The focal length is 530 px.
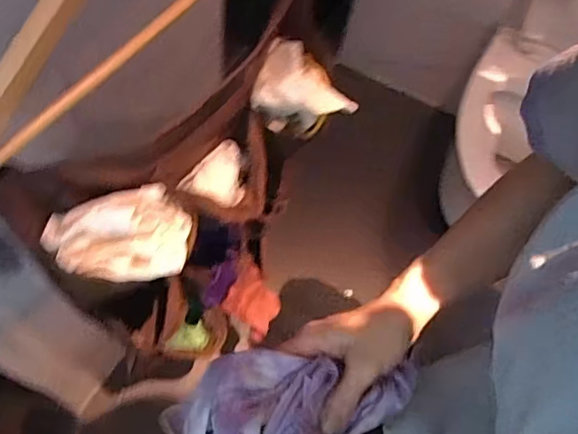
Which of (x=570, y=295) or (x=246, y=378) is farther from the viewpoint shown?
(x=246, y=378)

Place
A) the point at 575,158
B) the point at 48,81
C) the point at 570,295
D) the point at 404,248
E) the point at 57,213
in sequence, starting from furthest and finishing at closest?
the point at 404,248
the point at 48,81
the point at 57,213
the point at 575,158
the point at 570,295

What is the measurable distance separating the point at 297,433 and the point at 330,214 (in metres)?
1.299

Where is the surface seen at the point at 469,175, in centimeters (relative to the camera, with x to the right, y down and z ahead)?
(49.0, -11.5, 150.9)

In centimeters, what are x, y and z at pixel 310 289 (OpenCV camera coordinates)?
(5.1, 19.1, 142.0)

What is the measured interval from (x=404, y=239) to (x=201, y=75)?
103.1cm

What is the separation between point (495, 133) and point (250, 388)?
48.24 inches

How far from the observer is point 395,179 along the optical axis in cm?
172.4

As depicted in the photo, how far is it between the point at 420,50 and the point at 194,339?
115.4 cm

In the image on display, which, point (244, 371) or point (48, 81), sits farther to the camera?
point (48, 81)

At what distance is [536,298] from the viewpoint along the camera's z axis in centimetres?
30.7

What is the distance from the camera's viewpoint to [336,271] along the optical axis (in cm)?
162.1

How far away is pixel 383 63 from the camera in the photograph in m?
1.697

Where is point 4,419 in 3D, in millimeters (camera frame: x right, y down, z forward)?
(-624, 444, 1107)

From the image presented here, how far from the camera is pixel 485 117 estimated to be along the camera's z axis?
1.432 meters

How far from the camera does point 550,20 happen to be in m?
1.330

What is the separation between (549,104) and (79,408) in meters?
1.180

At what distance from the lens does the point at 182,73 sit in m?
0.813

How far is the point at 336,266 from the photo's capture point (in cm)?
162.8

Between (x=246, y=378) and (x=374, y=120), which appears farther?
(x=374, y=120)

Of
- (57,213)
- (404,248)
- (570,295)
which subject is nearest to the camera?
(570,295)

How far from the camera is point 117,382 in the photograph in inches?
50.18

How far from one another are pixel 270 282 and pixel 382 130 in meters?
0.642
